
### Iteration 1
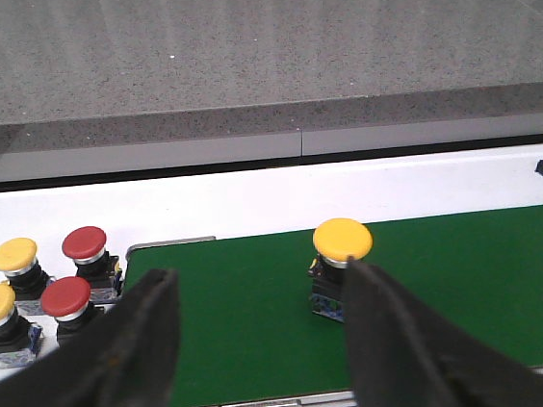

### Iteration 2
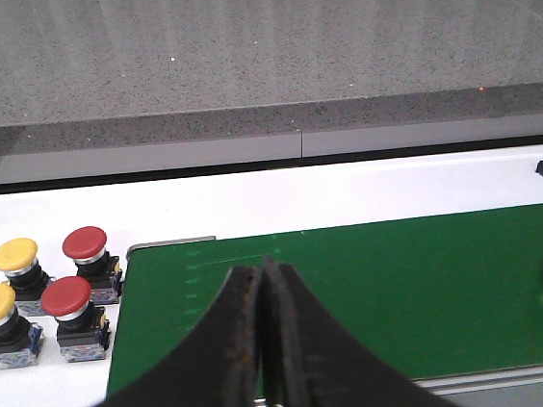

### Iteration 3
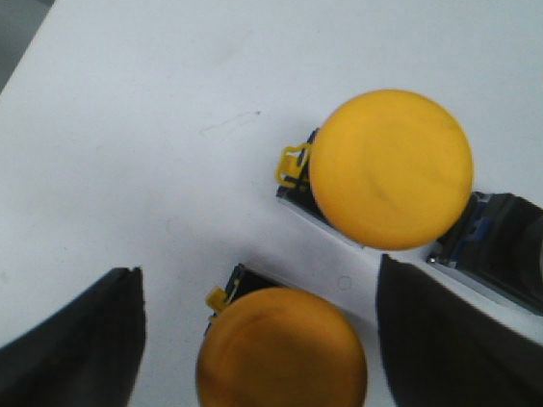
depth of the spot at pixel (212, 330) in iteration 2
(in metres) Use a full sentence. The spot at pixel (212, 330) in iteration 2 appears at a camera distance of 0.082 m.
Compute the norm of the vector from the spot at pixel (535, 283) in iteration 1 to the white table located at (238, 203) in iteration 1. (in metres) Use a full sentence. The spot at pixel (535, 283) in iteration 1 and the white table located at (238, 203) in iteration 1 are 0.314 m apart.
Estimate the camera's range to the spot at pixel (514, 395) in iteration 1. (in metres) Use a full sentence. Relative to the camera, the spot at pixel (514, 395) in iteration 1 sits at a depth of 0.066 m.
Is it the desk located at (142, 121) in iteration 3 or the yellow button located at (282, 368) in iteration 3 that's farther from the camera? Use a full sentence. In terms of distance to the camera, between the desk located at (142, 121) in iteration 3 and the yellow button located at (282, 368) in iteration 3 the larger belongs to the desk.
